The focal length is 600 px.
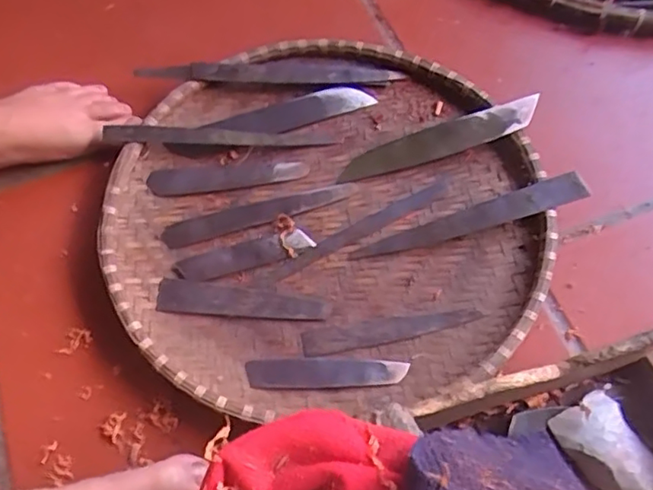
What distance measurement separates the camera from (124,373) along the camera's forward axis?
43.3cm

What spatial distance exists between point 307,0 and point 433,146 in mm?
192

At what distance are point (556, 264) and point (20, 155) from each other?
42.9cm

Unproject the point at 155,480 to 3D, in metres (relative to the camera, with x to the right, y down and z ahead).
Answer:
(-0.108, 0.149, 0.377)

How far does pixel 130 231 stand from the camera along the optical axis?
47.0 cm

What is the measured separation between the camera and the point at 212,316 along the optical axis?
17.57 inches

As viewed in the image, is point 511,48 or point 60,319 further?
point 511,48

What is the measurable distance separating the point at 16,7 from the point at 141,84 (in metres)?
0.17

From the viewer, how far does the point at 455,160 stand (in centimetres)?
49.2

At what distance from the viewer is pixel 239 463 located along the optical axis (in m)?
0.26

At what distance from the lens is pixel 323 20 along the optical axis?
1.797 ft

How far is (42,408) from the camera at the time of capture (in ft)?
1.40

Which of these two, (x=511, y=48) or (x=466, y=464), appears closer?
(x=466, y=464)

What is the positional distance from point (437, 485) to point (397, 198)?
28.9 centimetres

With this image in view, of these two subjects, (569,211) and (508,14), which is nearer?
(569,211)

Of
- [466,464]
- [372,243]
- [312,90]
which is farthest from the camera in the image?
[312,90]

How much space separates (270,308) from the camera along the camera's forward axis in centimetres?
44.8

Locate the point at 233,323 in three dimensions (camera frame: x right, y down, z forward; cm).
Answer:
(-7.0, 5.9, 44.4)

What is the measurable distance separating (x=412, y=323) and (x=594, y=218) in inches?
6.47

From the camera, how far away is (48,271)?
47.3cm

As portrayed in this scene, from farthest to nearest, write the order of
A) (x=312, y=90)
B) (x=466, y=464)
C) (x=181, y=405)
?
(x=312, y=90), (x=181, y=405), (x=466, y=464)

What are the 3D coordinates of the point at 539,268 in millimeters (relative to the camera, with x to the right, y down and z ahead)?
(155, 17, 431)

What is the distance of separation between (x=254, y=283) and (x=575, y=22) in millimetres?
345
